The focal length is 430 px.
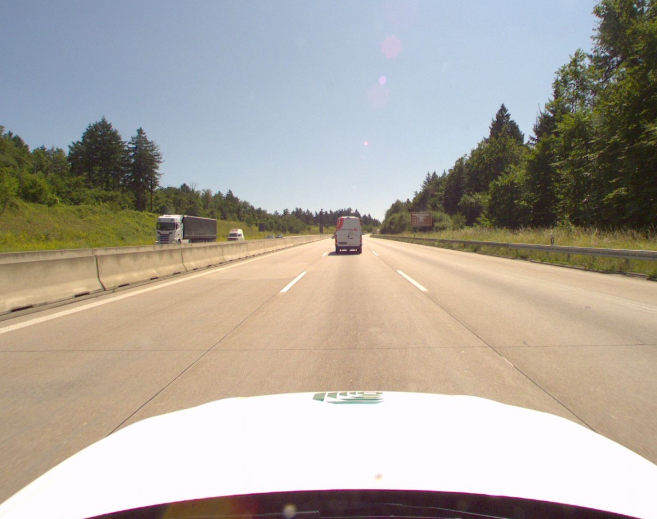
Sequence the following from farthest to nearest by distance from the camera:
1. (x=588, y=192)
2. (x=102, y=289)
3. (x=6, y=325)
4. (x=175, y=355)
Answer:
(x=588, y=192) > (x=102, y=289) > (x=6, y=325) > (x=175, y=355)

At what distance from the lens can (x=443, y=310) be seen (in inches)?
323

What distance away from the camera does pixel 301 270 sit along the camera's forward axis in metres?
17.4

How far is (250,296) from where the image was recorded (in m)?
10.3

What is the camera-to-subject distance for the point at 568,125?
40.6 metres

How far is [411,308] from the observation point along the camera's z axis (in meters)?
8.38

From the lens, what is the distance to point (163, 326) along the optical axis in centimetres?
728

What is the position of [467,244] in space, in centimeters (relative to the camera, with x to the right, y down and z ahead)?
(1117, -121, 3410)

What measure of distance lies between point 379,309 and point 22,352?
560cm

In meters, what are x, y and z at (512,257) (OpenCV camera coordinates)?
(10.03, -0.14, 23.14)

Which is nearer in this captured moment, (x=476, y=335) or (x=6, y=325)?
(x=476, y=335)

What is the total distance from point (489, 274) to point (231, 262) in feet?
44.6

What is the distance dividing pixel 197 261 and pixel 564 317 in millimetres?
16233

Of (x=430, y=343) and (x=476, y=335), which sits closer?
(x=430, y=343)

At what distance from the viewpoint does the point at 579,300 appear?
8937 millimetres

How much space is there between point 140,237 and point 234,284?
192 ft

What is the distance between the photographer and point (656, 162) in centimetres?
2387

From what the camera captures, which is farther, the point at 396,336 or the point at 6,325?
the point at 6,325

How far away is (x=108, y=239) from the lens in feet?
190

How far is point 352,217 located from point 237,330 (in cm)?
2320

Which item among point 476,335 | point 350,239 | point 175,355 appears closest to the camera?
point 175,355

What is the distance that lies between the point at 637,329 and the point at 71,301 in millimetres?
11034

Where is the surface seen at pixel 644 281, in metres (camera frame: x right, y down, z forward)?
(8.71, 0.60, 11.64)
